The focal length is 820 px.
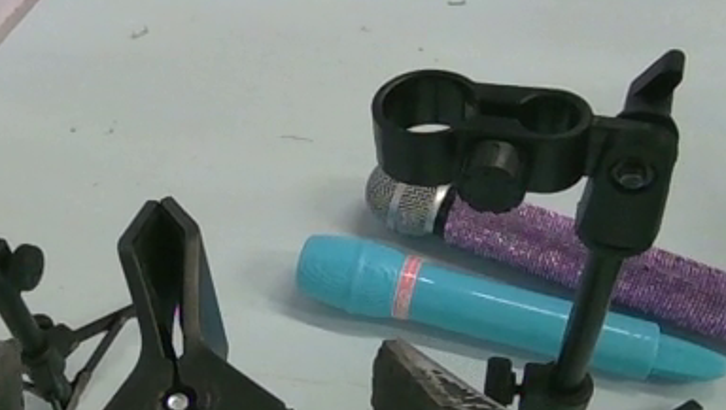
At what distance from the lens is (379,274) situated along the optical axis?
0.486 metres

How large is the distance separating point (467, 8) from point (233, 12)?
0.202m

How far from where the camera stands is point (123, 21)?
73.6cm

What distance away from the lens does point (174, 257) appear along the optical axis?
152 mm

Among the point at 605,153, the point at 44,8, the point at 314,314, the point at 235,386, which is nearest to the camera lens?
the point at 235,386

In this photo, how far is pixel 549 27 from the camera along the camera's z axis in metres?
0.702

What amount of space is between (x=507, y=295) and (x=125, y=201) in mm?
278

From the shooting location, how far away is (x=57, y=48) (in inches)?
28.13

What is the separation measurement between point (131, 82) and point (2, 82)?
4.80 inches

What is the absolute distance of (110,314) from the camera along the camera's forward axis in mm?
465

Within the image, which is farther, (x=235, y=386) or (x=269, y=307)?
(x=269, y=307)

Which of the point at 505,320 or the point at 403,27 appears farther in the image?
the point at 403,27

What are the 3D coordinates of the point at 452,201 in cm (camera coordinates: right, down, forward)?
(5.3, -0.2, 52.5)

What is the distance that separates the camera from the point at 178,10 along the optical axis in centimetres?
74.3

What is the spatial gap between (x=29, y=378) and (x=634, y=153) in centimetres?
33.3

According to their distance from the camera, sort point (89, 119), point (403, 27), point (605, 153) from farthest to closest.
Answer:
point (403, 27) → point (89, 119) → point (605, 153)

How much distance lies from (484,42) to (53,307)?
0.399 metres

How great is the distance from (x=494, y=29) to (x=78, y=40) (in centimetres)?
36.3

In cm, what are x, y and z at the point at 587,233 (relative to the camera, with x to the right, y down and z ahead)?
(5.9, 0.8, 23.6)

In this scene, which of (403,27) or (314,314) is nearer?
(314,314)

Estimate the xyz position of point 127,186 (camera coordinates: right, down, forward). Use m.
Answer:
(-0.176, -0.015, 0.591)

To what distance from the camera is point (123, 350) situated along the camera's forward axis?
494mm

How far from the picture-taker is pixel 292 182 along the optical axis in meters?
0.591
